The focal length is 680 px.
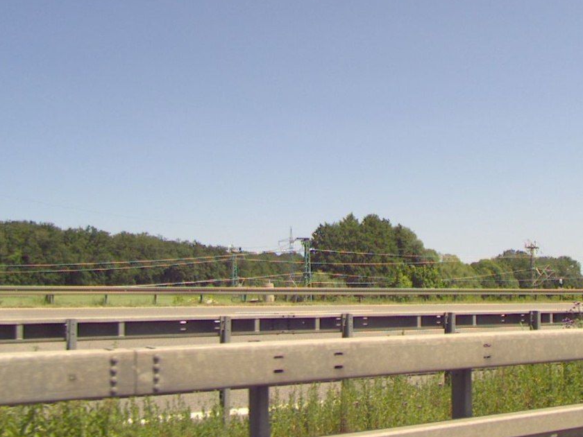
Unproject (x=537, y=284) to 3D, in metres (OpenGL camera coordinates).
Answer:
(13.84, -3.59, -38.03)

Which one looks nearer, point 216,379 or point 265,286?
point 216,379

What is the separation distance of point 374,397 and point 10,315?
9.77ft

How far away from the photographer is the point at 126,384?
2.77m

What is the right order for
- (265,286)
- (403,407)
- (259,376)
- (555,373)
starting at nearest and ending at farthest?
(259,376), (403,407), (555,373), (265,286)

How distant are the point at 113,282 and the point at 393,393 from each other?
2240 centimetres

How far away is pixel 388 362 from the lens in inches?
136

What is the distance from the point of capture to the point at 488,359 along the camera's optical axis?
12.3ft

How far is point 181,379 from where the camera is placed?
284cm

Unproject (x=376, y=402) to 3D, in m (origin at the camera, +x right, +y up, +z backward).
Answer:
(0.72, -1.49, -5.66)

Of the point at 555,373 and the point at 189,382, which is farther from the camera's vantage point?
the point at 555,373

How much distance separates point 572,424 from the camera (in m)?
3.90

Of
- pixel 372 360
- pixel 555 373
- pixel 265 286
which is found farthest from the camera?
pixel 265 286

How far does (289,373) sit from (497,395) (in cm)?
295

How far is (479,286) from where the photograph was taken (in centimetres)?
3581

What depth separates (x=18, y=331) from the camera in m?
5.43

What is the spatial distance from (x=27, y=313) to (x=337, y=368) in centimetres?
307

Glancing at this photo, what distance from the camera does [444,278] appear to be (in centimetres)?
4114

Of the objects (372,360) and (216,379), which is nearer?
(216,379)

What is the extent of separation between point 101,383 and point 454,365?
6.72 feet

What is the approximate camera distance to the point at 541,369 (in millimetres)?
5572

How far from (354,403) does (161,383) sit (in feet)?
10.2

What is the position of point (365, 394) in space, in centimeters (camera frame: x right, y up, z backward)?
(62, -141, -562)
